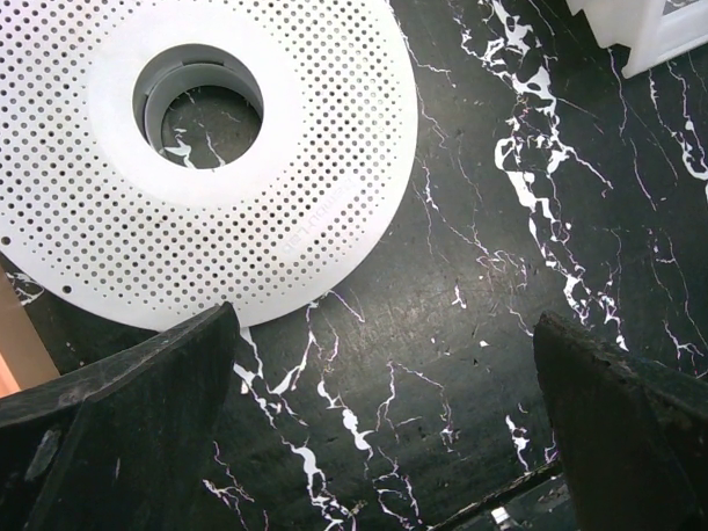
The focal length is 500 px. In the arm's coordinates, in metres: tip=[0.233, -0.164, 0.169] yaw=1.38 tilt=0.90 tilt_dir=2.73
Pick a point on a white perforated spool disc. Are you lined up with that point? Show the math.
White perforated spool disc: pixel (151, 238)
Spot straight below the gripper: (335, 294)
Gap right in the image ≈ -0.079 m
Gap up in the image ≈ 0.025 m
Image right, in the arm's axes = (cos(yaw), sin(yaw)) = (cos(1.38), sin(1.38)) = (0.190, 0.982)
Image up, in the arm's axes = (-sin(yaw), cos(yaw)) = (-0.982, 0.190)
Move = gap right * image right + gap up * image up = -0.079 * (0.190, 0.982) + 0.025 * (-0.982, 0.190) = (-0.040, -0.073) m
Target = tip + move = (0.233, -0.164) + (-0.040, -0.073) = (0.193, -0.237) m
Length of the move = sqrt((-0.040)^2 + (-0.073)^2) = 0.083 m
Lined up (within 0.02 m)? 0.083 >= 0.02, so no
